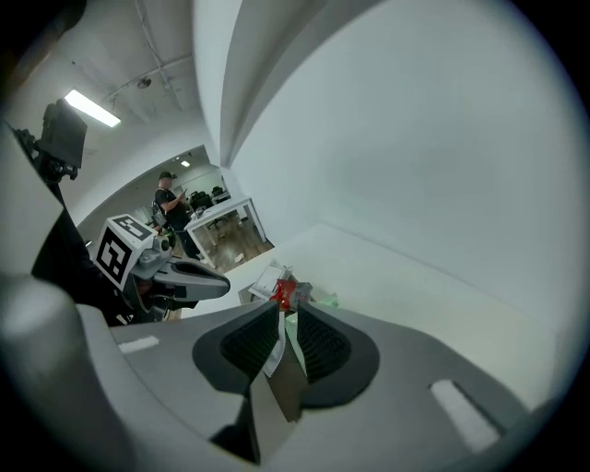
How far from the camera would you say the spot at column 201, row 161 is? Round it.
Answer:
Roughly 3.83 meters.
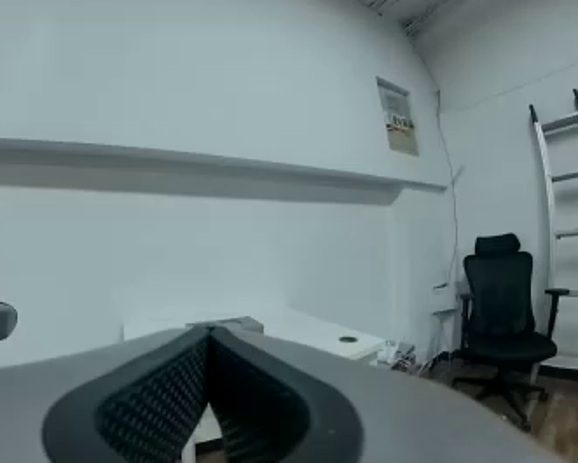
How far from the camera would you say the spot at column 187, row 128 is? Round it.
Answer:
Roughly 1.01 meters.
